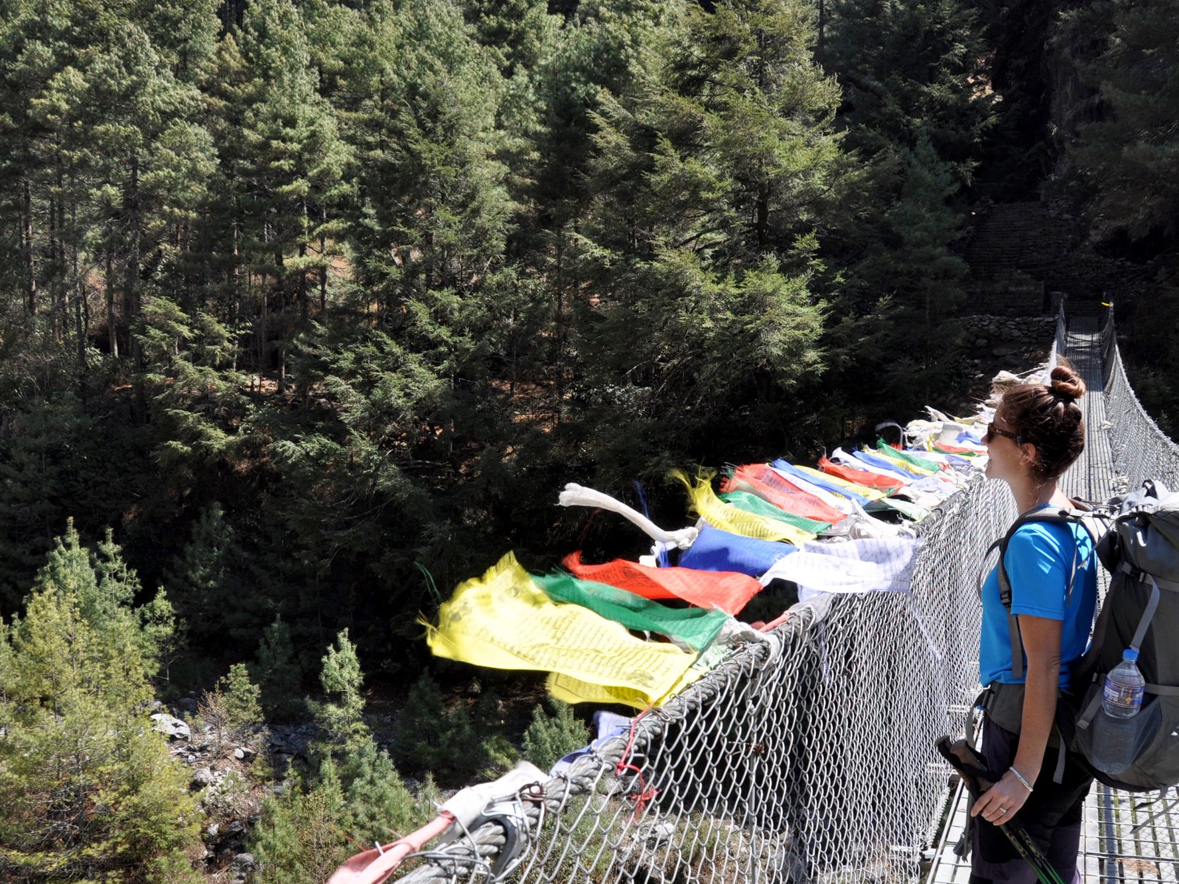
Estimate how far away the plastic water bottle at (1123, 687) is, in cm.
187.2
